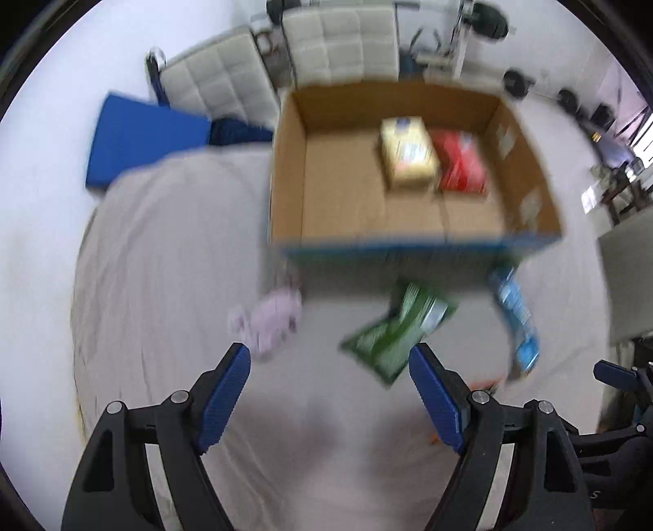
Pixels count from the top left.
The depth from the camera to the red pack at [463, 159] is 30 cm.
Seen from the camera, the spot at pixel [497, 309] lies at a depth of 27 cm.
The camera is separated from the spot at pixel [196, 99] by 76 cm.
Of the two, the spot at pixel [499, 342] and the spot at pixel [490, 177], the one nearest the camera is the spot at pixel [499, 342].
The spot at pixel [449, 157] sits 30 cm from the camera.
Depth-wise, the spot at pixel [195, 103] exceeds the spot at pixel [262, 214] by 44 cm.
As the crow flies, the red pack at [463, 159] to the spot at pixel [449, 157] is 2 cm.
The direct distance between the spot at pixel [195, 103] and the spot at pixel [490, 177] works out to 113 cm.
